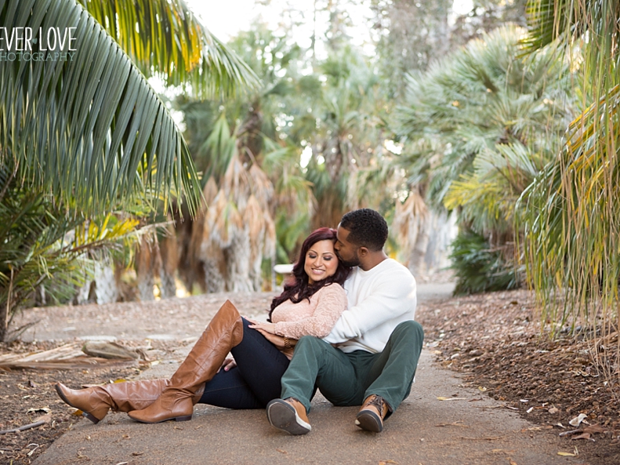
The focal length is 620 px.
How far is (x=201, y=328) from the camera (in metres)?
8.71

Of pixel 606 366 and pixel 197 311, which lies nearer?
pixel 606 366

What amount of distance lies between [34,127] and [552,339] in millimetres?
3741

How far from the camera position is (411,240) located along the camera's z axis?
14.4 metres

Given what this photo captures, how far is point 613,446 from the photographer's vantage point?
275 cm

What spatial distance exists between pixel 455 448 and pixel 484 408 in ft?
2.53

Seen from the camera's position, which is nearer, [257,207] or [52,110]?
[52,110]

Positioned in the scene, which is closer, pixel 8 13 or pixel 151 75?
pixel 8 13

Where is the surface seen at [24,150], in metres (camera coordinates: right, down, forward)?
(-1.73, -0.50, 3.73)

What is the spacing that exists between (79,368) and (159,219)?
5.19 metres

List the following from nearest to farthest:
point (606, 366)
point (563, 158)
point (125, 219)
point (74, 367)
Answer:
point (563, 158), point (606, 366), point (74, 367), point (125, 219)

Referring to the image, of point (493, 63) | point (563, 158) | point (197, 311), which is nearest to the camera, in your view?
point (563, 158)

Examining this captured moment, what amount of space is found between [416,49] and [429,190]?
23.7 ft

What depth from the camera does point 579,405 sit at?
3.35m

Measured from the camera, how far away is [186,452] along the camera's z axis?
295cm

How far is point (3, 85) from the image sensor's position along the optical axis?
142 inches

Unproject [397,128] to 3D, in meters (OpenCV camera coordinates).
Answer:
(1.41, -1.69, 9.97)

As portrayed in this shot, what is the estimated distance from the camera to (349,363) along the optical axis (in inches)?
139

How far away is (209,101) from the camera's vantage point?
49.7ft

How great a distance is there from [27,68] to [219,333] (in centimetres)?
197

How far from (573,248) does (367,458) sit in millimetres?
1544

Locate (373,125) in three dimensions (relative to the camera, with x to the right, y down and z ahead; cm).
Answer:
(161, -270, 1558)

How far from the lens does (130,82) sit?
383 cm
